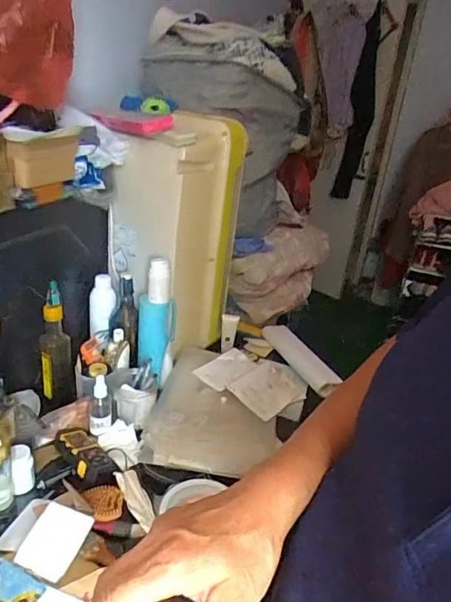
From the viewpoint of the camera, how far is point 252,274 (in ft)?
3.791

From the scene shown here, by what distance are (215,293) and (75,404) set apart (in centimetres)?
44.1

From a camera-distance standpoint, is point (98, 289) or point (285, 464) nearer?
point (285, 464)

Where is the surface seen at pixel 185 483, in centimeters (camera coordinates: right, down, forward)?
(-6.8, 30.6, 75.2)

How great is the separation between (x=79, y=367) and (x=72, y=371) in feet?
0.283

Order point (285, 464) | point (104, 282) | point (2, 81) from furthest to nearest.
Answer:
1. point (104, 282)
2. point (2, 81)
3. point (285, 464)

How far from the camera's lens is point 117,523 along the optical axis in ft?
2.263

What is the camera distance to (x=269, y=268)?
1.178 metres

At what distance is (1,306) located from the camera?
78.6 cm

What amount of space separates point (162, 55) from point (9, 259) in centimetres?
69.3

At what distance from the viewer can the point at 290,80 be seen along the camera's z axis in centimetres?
132.5

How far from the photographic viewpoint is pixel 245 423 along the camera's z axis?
33.46 inches

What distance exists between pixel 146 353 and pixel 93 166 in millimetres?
401

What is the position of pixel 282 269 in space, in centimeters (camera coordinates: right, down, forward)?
(15.5, -8.6, 123.1)

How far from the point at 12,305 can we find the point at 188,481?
1.436 ft

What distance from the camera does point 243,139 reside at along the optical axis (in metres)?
0.984

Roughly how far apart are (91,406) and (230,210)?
0.532m

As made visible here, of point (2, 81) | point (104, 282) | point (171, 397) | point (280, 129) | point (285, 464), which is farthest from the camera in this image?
point (280, 129)

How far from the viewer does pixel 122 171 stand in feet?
3.122

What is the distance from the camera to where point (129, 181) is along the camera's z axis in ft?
3.173

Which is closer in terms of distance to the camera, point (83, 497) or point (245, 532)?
point (245, 532)

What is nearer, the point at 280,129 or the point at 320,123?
the point at 280,129

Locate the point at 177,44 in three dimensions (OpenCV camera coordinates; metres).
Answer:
(-0.123, -0.659, 1.152)
